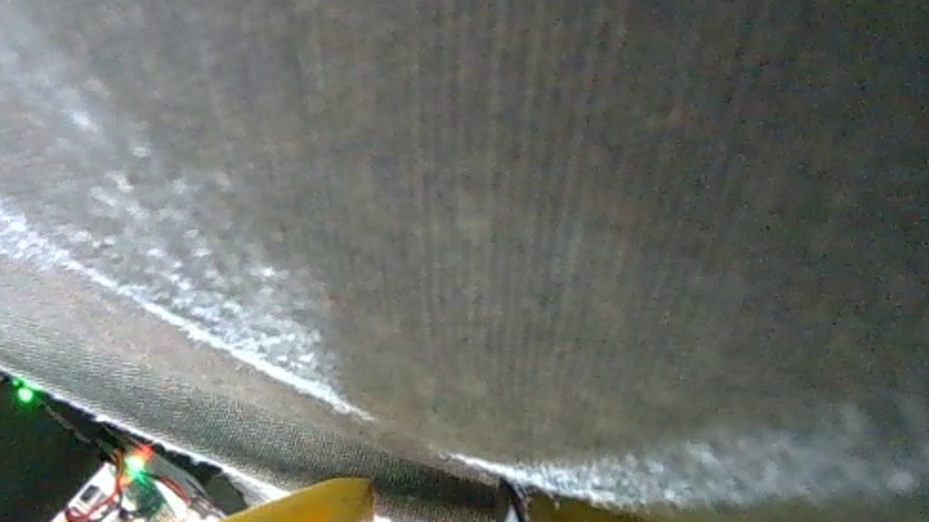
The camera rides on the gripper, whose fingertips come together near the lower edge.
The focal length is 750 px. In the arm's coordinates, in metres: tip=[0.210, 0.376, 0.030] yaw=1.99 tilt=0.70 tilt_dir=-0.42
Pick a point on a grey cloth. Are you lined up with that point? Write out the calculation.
Grey cloth: pixel (570, 143)
Where the gripper would land, going straight down: (459, 483)
Error right in the picture ≈ 0.005 m
Error up in the picture ≈ 0.063 m
Picture right, in the arm's axes = (cos(yaw), sin(yaw)) = (cos(1.99), sin(1.99)) = (-0.407, 0.913)
Picture up, in the arm's axes = (-sin(yaw), cos(yaw)) = (-0.913, -0.407)
Move = error right × picture right + error up × picture up = 0.005 × (-0.407, 0.913) + 0.063 × (-0.913, -0.407) = (-0.060, -0.021) m
New position = tip + move = (0.210, 0.376) + (-0.060, -0.021) = (0.150, 0.355) m
Length of the move = √((-0.060)² + (-0.021)²) = 0.064 m
Lined up (within 0.02 m)? 0.064 ≥ 0.02, so no
